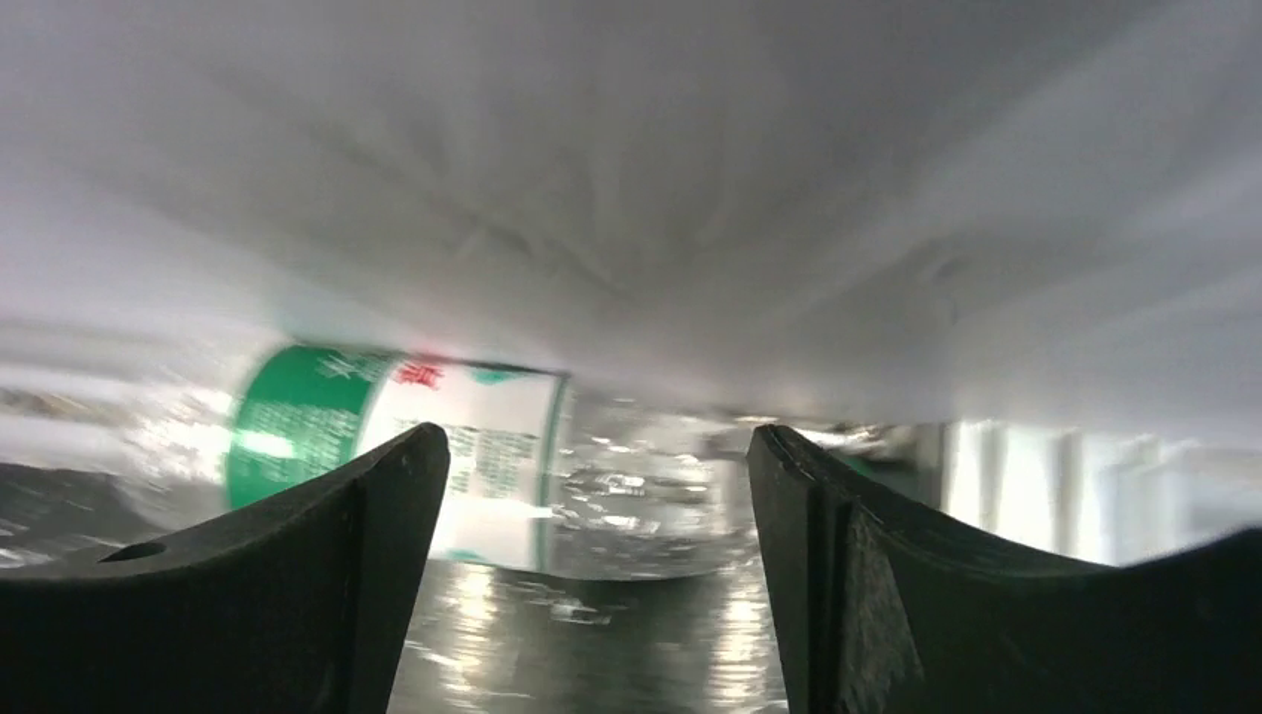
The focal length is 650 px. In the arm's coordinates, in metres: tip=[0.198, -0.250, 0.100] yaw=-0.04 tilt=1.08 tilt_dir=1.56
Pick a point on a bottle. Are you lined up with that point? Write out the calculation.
Bottle: at (597, 490)
Spot straight below the gripper: (608, 453)
Error right in the picture ~ -0.004 m
Error up in the picture ~ -0.011 m
Picture right, in the arm's axes = (cos(yaw), sin(yaw)) = (cos(-0.04), sin(-0.04)) = (0.999, -0.040)
Picture up, in the arm's axes = (-sin(yaw), cos(yaw)) = (0.040, 0.999)
Move = error right * picture right + error up * picture up = -0.004 * (0.999, -0.040) + (-0.011) * (0.040, 0.999) = (-0.004, -0.011) m
New position = tip + move = (0.198, -0.250) + (-0.004, -0.011) = (0.194, -0.261) m
Distance to move = sqrt((-0.004)**2 + (-0.011)**2) = 0.012 m
Lined up (within 0.02 m)? 0.012 < 0.02, so yes
